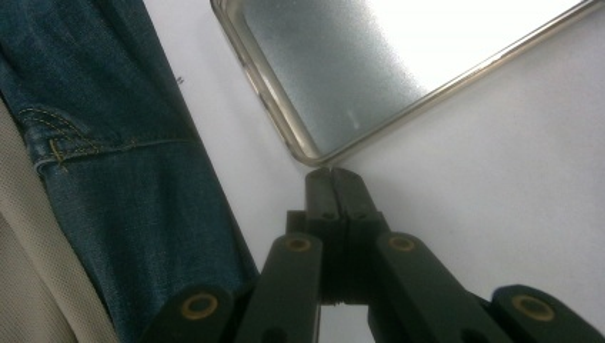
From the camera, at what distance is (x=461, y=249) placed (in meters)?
0.101

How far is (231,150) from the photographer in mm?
123

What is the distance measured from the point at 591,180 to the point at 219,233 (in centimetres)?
16.7

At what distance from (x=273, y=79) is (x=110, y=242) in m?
0.130

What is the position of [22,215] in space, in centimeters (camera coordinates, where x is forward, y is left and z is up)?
(15.6, 14.2, -2.2)

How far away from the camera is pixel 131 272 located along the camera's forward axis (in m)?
0.172

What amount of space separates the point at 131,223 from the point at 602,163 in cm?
20.6

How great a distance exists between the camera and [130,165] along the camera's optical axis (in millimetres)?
182

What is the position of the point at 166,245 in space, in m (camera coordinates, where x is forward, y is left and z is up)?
(0.180, 0.079, -0.042)

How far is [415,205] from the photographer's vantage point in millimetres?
104

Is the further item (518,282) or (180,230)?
(180,230)

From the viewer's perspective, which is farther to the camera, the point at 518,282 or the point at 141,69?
the point at 141,69

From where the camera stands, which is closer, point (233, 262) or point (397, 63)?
point (397, 63)

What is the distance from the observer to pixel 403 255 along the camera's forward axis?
0.066 metres

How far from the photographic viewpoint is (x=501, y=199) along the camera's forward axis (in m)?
0.097

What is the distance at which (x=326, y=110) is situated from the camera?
111 millimetres
